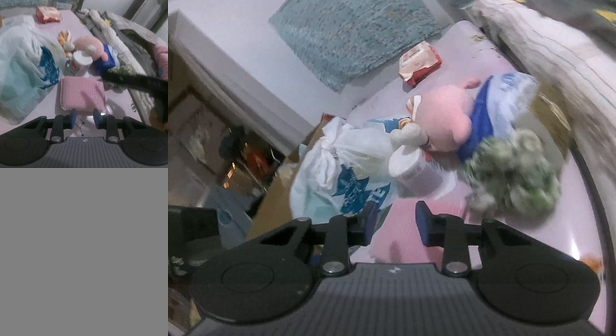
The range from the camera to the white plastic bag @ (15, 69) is 4.9 inches.
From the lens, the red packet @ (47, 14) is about 13.7 inches away.
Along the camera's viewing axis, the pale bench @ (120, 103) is 10.4 inches out.
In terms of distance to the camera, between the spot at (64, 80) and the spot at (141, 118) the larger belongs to the spot at (141, 118).
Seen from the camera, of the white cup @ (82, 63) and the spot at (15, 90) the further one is the white cup @ (82, 63).
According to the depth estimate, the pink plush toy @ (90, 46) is 9.4 inches from the camera.
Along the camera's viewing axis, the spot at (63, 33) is 10.6 inches out.
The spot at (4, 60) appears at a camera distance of 4.1 inches.
